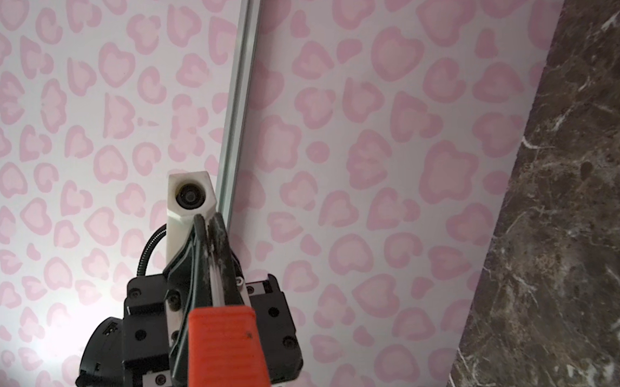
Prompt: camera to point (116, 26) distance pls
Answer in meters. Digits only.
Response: 0.594

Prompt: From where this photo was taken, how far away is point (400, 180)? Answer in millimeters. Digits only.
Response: 621

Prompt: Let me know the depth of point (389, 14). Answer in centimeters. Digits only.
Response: 59.1

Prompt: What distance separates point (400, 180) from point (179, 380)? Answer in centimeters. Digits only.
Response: 50.8

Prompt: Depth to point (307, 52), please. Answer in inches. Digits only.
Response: 23.6

